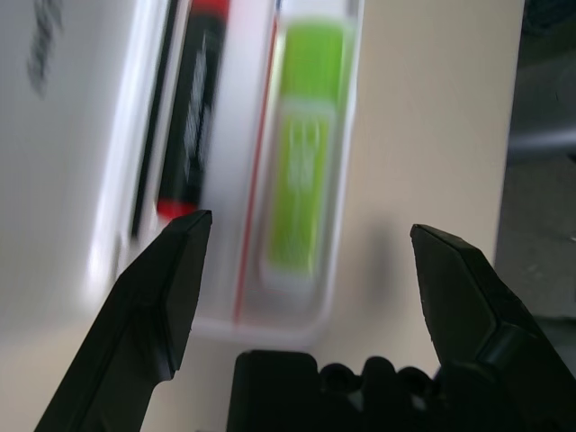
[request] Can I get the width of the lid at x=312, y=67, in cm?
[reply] 2.4 cm
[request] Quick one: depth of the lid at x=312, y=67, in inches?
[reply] 5.7 in
